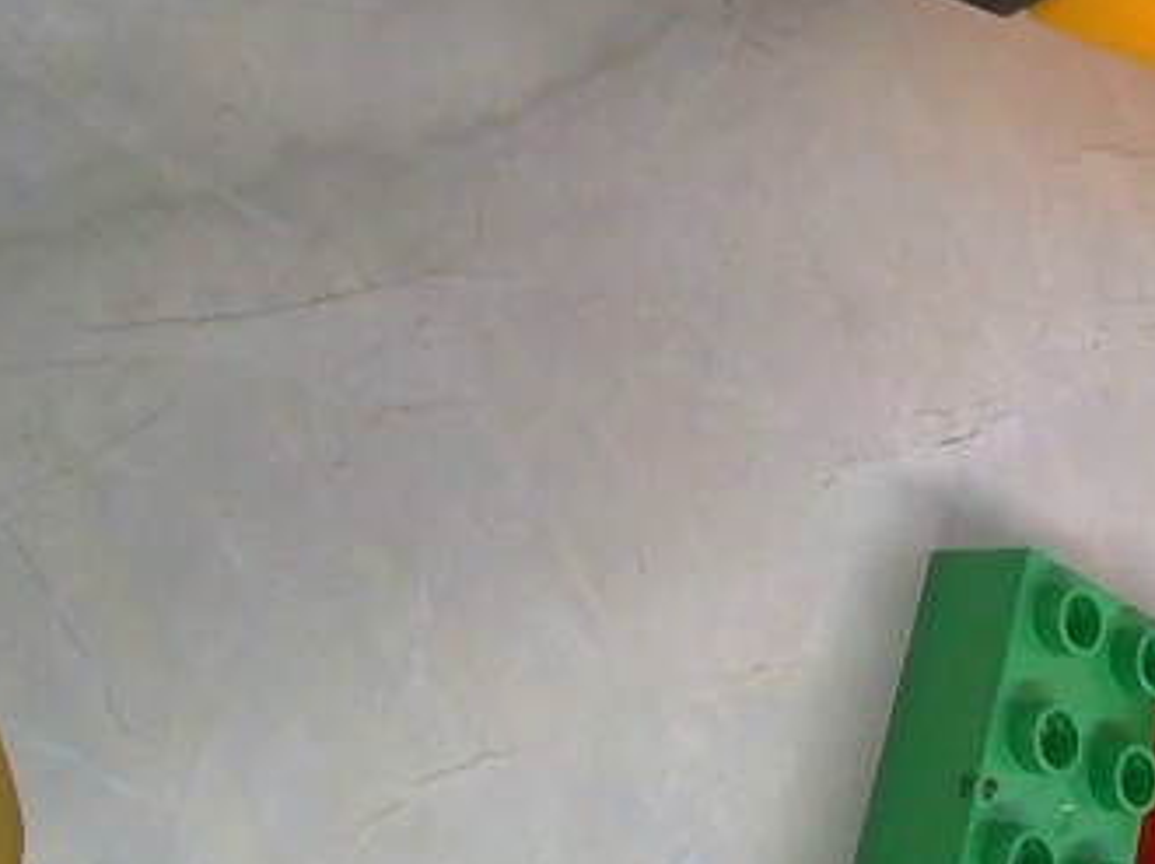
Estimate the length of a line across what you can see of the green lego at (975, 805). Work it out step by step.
True size ≈ 3.6 cm
Edge pixels: (875, 780), (1136, 845)
Size in pixels = sqrt((1136 - 875)^2 + (845 - 780)^2) = 269 px
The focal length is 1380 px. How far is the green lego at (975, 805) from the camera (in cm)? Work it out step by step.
Depth = focal length * true size / size in pixels = 1380 * 3.6 / 269 = 18.5 cm
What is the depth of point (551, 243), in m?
0.177
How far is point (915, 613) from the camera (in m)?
0.198
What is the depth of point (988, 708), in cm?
18.0
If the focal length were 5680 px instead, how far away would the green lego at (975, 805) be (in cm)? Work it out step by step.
Depth = focal length * true size / size in pixels = 5680 * 3.6 / 269 = 76.0 cm
